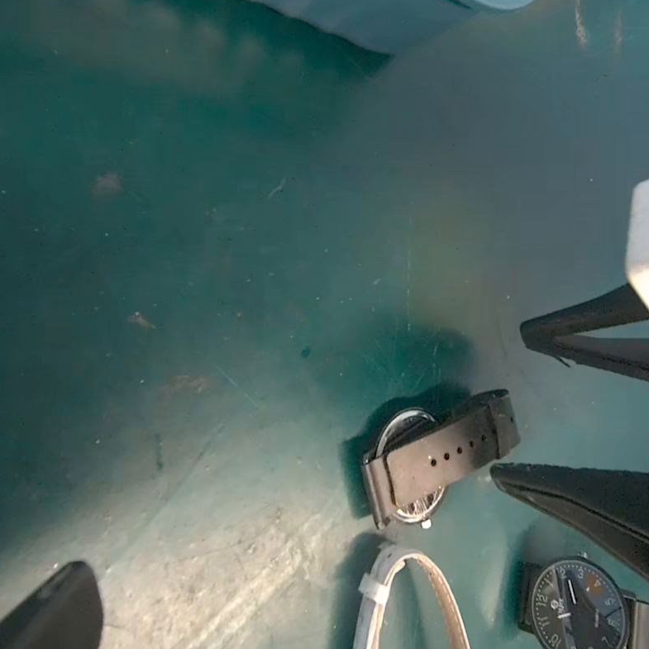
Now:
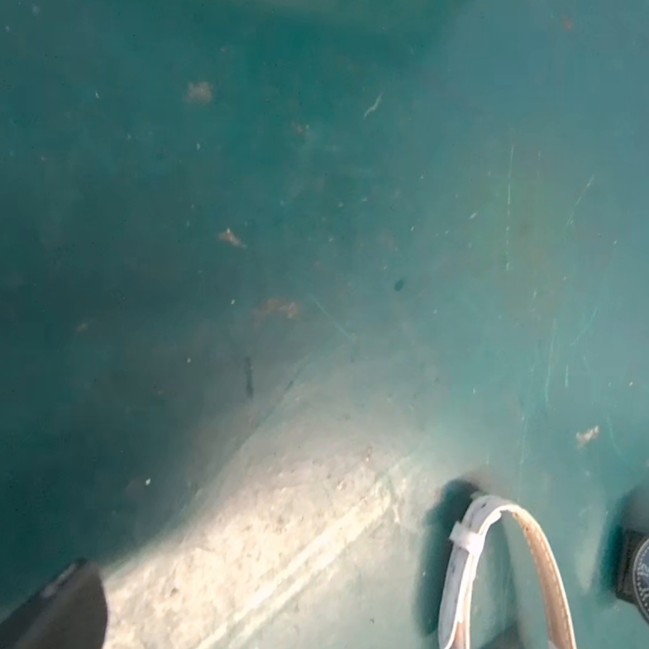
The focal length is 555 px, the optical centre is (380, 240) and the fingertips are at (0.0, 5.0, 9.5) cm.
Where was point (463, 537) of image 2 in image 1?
[371, 587]
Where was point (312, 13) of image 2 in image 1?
[218, 103]
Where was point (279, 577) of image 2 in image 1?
[190, 646]
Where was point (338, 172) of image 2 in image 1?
[245, 250]
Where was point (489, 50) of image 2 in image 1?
[387, 129]
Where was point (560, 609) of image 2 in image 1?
[462, 648]
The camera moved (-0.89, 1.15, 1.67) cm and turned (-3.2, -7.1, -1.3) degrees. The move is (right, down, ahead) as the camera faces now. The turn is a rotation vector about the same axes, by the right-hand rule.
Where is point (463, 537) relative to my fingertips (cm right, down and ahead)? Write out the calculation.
In image 1: (371, 587)
Lens distortion: small
Corrected for the turn = (371, 587) rotated by (3.2, 7.1, 1.3) degrees = (432, 547)
Disparity in x = 432 − 463 = -31 px
Pixels from centre = 432 − 380 = 52 px
Depth = (focal length × move right − pixels from centre × move ahead) / disparity = (555 × (-0.89) − 52 × 1.67) / (-31) = (-493.95 − 86.84) / (-31) = -580.79 / (-31) = 18.7 cm
Right of the camera ≈ 2.8 cm
Down from the camera ≈ 9.3 cm
Offset = (right, down, depth) − fingertips = (2.8, 9.3, 18.7) − (0.0, 5.0, 9.5) = (2.8, 4.3, 9.2) cm
Is that point where the fingertips would close? no
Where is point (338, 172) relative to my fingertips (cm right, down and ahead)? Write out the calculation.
In image 1: (245, 250)
Lens distortion: small, but non-square pixels can throw off triangulation
Estimated depth ≈ 17.3 cm
Right of the camera = (x − centre x) × depth / focal length = (338 − 380) × 17.3 / 555 = -1.3 cm
Down from the camera = (y − centre y) × depth / focal length = (172 − 240) × 17.3 / 555 = -2.1 cm
Offset = (right, down, depth) − fingertips = (-1.3, -2.1, 17.3) − (0.0, 5.0, 9.5) = (-1.3, -7.1, 7.8) cm
Is that point where the fingertips would close? no
